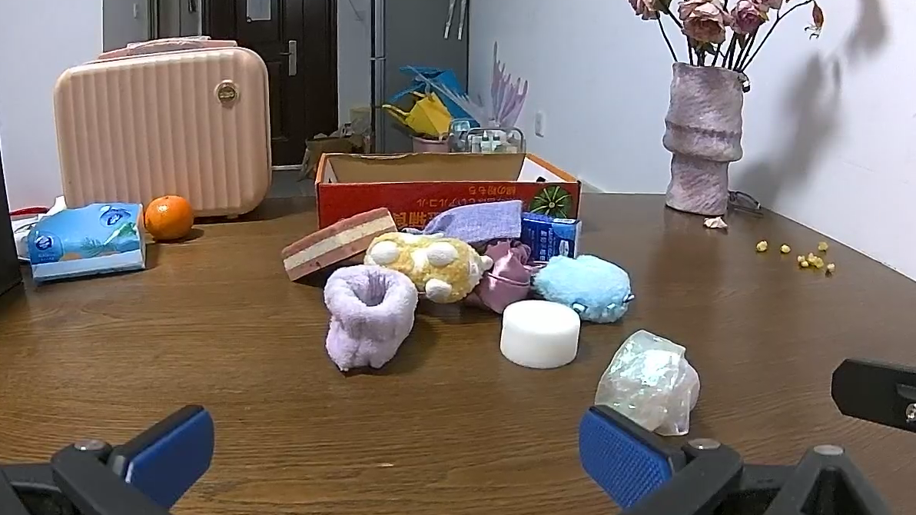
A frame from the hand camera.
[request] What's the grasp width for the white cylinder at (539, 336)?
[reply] 5.8 cm
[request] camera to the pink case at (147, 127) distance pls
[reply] 70.7 cm
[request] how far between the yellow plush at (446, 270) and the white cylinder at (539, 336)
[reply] 9.9 cm
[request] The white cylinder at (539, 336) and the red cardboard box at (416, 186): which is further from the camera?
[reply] the red cardboard box
